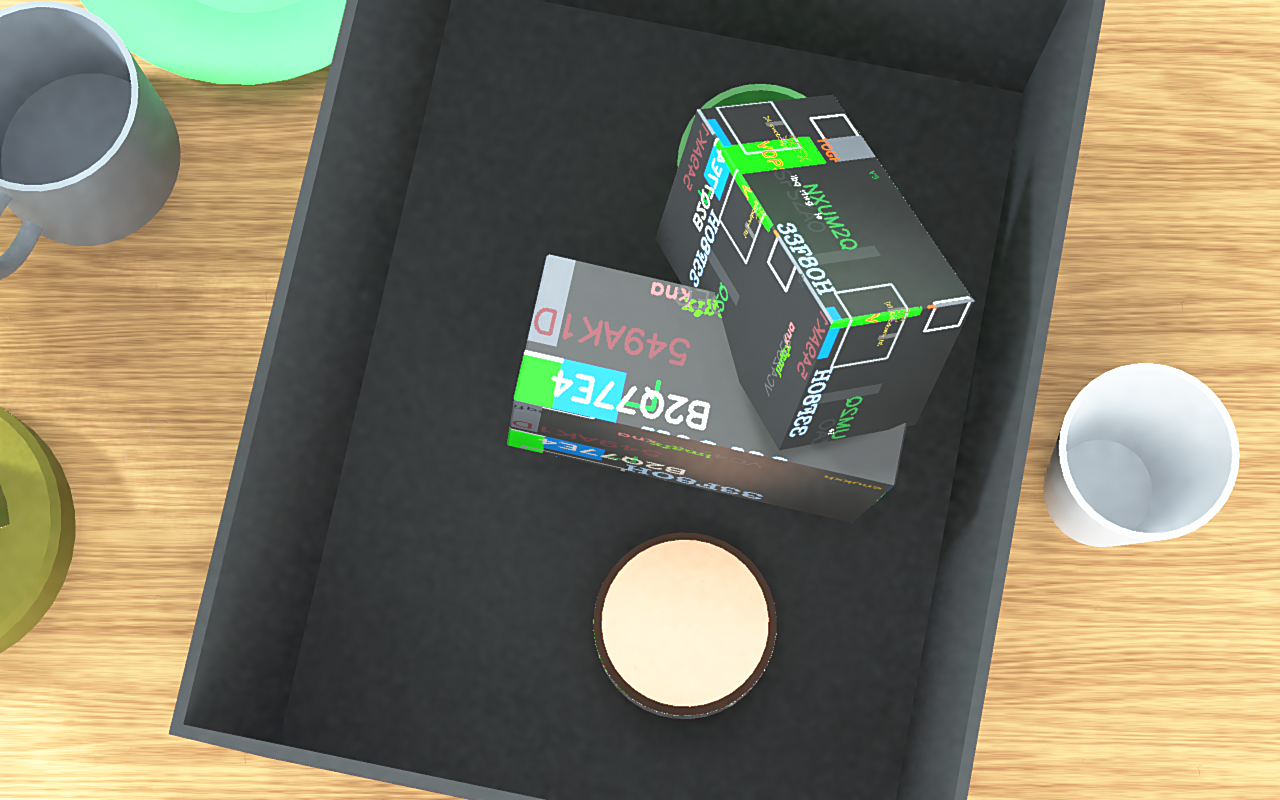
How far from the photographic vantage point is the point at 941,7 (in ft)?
3.419

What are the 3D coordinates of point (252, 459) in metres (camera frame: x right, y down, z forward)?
(-0.152, 0.023, 0.883)

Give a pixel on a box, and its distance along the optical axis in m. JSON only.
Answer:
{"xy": [671, 398], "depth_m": 0.937}

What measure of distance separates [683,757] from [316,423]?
23.7cm

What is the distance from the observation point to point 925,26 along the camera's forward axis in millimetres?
1069

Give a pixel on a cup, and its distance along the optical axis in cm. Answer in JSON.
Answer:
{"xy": [1141, 458], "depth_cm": 108.9}

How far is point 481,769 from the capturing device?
106.4 cm

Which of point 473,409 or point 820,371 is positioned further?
point 473,409

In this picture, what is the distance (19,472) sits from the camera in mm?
1061

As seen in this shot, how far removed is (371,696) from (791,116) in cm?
34.5

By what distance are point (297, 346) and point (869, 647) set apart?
12.69 inches

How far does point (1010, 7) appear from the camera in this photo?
102.6 cm

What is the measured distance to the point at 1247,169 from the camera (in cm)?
112.3

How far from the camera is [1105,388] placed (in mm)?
1005

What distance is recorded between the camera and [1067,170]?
0.895m

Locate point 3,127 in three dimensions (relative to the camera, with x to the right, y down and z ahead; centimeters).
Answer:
(-31.6, -13.5, 112.1)

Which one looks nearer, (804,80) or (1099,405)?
(1099,405)

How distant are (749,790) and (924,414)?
200mm

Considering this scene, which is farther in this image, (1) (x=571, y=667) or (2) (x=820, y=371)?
(1) (x=571, y=667)
